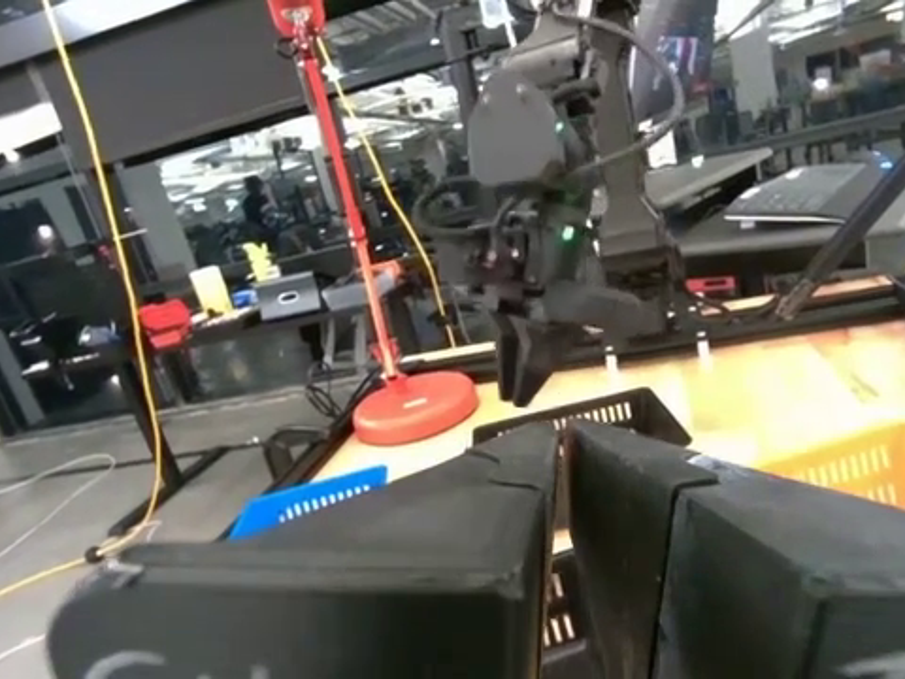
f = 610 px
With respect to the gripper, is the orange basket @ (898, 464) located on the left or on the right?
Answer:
right
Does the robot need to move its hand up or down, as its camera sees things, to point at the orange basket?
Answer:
down
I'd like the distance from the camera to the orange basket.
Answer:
around 376 mm
